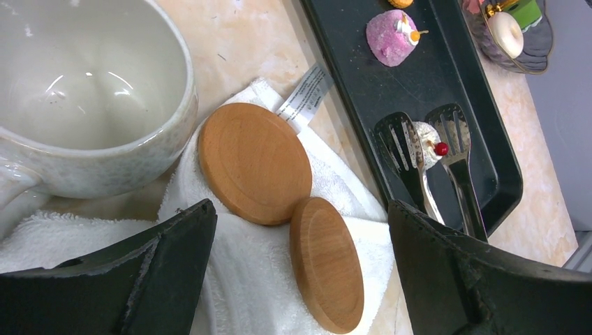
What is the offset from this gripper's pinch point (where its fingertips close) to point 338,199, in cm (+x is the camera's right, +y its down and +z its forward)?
(3.1, 0.7, 9.9)

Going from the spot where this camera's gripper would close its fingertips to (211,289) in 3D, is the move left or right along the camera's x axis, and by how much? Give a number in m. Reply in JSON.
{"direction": "left", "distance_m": 0.039}

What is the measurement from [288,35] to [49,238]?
0.23 m

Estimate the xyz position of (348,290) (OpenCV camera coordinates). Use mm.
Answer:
(33, 85, 207)

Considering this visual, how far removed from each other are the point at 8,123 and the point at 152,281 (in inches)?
5.22

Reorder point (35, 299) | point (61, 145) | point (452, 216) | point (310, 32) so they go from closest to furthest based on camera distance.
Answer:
point (35, 299), point (61, 145), point (310, 32), point (452, 216)

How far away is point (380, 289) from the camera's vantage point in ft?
0.83

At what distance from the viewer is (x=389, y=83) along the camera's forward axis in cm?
32.5

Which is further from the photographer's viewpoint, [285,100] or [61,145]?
[285,100]

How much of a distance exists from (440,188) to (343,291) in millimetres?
200

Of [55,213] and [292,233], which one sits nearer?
[55,213]

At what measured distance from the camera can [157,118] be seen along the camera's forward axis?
0.615 ft

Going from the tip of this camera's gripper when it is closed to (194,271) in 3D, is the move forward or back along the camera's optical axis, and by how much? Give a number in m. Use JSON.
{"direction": "back", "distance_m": 0.030}

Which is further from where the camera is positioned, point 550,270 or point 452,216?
point 452,216

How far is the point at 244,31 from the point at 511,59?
0.37 metres

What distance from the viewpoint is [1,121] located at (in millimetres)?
146

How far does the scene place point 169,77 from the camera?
0.501 ft

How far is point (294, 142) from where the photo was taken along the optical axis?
0.24 metres

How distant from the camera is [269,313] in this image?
0.486ft

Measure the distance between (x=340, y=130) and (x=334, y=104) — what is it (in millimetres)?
26

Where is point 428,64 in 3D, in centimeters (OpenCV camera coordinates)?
(15.7, -12.7, 36.8)

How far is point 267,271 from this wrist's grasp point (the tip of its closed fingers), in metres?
0.04

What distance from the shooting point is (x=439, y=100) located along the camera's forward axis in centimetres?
36.7

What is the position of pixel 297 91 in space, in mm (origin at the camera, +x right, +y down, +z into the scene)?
(-3, -63, 248)

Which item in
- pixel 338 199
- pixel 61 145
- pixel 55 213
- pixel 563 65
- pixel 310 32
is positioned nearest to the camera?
pixel 55 213

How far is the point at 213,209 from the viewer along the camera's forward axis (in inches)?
5.74

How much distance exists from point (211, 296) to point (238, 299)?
13mm
